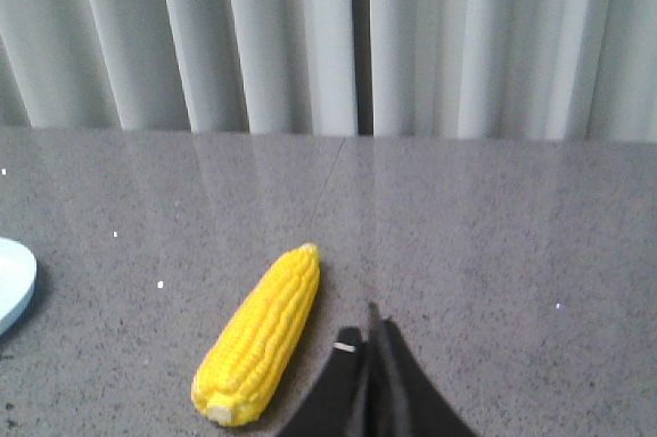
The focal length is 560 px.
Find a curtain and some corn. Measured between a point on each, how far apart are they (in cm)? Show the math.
Curtain: at (364, 40), depth ≈ 72.7 cm
Corn: at (260, 336), depth ≈ 36.9 cm
Offset across the image ≈ 31.3 cm
Depth offset = 72.7 - 36.9 = 35.8 cm
Total distance = √(offset across the image² + depth offset²) = √(31.3² + 35.8²) = 47.6 cm
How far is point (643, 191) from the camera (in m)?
0.610
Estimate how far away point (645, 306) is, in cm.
45.1
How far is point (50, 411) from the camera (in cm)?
37.6
